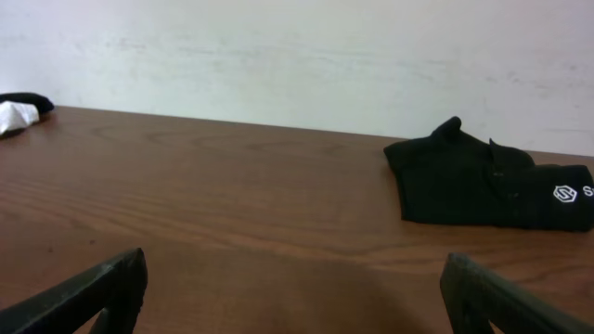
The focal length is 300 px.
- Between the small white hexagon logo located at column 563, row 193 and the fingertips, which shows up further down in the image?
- The fingertips.
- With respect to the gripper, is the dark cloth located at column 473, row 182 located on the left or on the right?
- Right.
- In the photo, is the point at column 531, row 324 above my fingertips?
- No.
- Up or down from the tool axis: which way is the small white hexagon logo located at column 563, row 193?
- Down.
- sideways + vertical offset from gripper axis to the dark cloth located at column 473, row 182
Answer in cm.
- Right 24.1cm, then down 11.8cm.
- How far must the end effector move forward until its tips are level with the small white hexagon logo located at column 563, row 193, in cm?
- 24.4cm.
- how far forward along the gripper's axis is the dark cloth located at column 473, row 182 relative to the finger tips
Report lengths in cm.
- 29.0cm.
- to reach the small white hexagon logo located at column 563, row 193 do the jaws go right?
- Yes.
